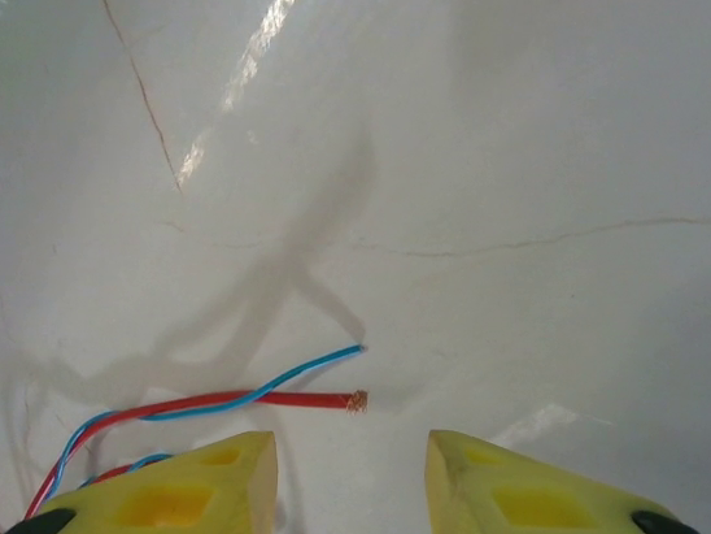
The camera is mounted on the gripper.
[INFO] depth reading for the spot at pixel (567, 287): 9 cm
[INFO] the spot at pixel (640, 69) camera range: 8 cm
[INFO] more remote of the spot at pixel (628, 464) and the spot at pixel (350, 476): the spot at pixel (350, 476)
[INFO] depth reading for the spot at pixel (578, 254): 9 cm
